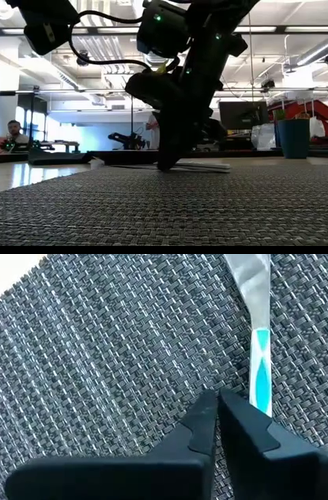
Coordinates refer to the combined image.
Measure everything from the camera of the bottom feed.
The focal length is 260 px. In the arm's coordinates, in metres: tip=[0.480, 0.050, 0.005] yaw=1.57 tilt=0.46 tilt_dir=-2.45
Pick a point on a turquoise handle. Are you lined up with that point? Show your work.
Turquoise handle: pixel (262, 364)
Spot straight below the gripper: (224, 403)
Error right in the picture ≈ 0.016 m
Error up in the picture ≈ 0.017 m
Picture right, in the arm's axes = (cos(yaw), sin(yaw)) = (cos(1.57), sin(1.57)) = (0.001, 1.000)
Picture up, in the arm's axes = (-sin(yaw), cos(yaw)) = (-1.000, 0.001)
Move = error right · picture right + error up · picture up = 0.016 · (0.001, 1.000) + 0.017 · (-1.000, 0.001) = (-0.017, 0.016) m
Target = tip + move = (0.480, 0.050) + (-0.017, 0.016) = (0.463, 0.066) m
Length of the move = √((-0.017)² + 0.016²) = 0.023 m
Lined up (within 0.02 m)? 0.023 ≥ 0.02, so no
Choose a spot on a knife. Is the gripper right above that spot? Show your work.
Knife: pixel (248, 265)
Spot straight below the gripper: (224, 403)
Error right in the picture ≈ 0.010 m
Error up in the picture ≈ 0.057 m
Picture right, in the arm's axes = (cos(yaw), sin(yaw)) = (cos(1.57), sin(1.57)) = (0.001, 1.000)
Picture up, in the arm's axes = (-sin(yaw), cos(yaw)) = (-1.000, 0.001)
Move = error right · picture right + error up · picture up = 0.010 · (0.001, 1.000) + 0.057 · (-1.000, 0.001) = (-0.057, 0.010) m
Target = tip + move = (0.480, 0.050) + (-0.057, 0.010) = (0.423, 0.060) m
Length of the move = √((-0.057)² + 0.010²) = 0.058 m
Lined up (within 0.02 m)? 0.058 ≥ 0.02, so no
